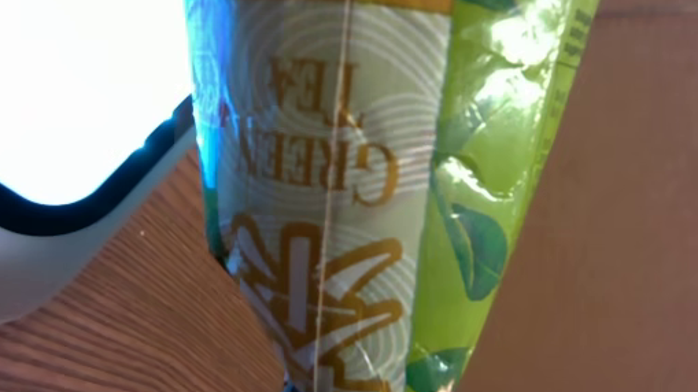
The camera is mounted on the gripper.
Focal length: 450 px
Query: Can you tell me whether pixel (19, 174) or pixel (165, 251) is closer to the camera?
Result: Pixel (19, 174).
Query: depth check: pixel (251, 324) vs pixel (657, 103), which is farther
Result: Pixel (251, 324).
Query: What's the depth to pixel (48, 266)? Roughly is fine. Don't use digits.
Result: Nine centimetres.
Query: Please compare pixel (172, 350) and pixel (261, 340) and say which is nearer to the camera.
Result: Pixel (172, 350).
Query: how far is pixel (165, 251) from pixel (261, 340) in real life
Roughly is fine. Don't use digits.
Result: Eleven centimetres.
